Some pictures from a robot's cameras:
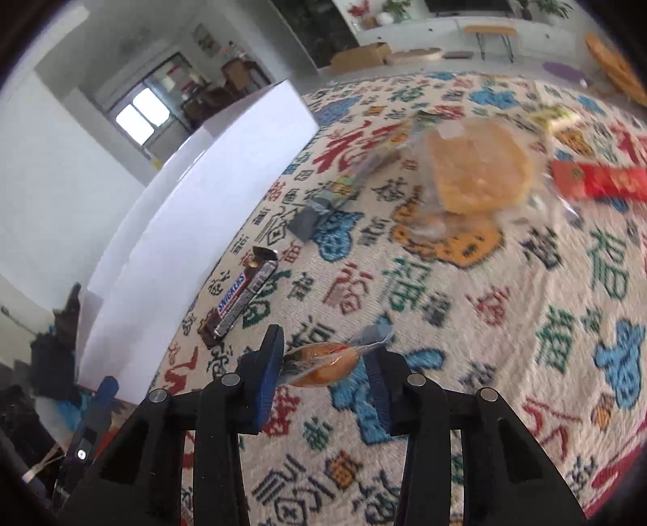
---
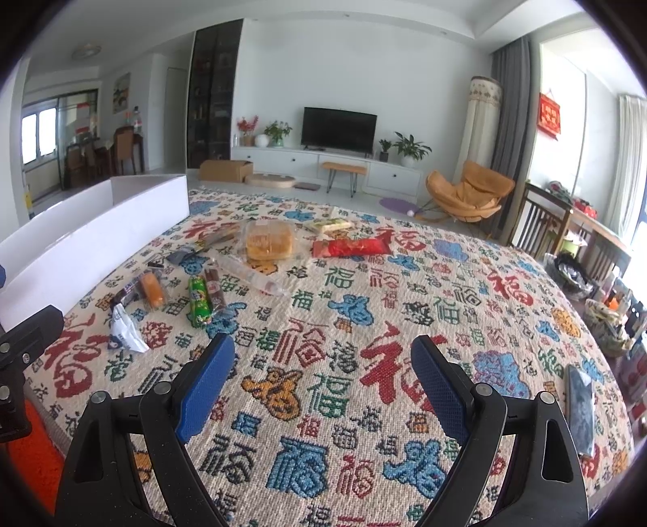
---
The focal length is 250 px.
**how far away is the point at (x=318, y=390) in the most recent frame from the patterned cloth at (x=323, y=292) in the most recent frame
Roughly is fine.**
Approximately 15 cm.

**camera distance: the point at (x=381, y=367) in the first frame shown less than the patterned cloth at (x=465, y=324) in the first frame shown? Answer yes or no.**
yes

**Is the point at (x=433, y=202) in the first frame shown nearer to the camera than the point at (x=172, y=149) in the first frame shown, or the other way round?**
The point at (x=433, y=202) in the first frame shown is closer.

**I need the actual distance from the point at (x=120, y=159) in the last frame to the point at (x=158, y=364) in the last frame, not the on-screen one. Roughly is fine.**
I get 435 cm.

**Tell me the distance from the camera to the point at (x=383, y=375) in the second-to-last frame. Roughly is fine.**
About 8 cm from the camera.

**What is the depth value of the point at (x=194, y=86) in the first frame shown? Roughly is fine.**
It's 382 cm away.

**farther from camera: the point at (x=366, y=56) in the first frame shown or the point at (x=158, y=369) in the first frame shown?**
Probably the point at (x=366, y=56) in the first frame shown.

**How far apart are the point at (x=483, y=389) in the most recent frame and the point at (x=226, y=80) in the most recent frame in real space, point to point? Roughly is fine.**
I get 359 cm.

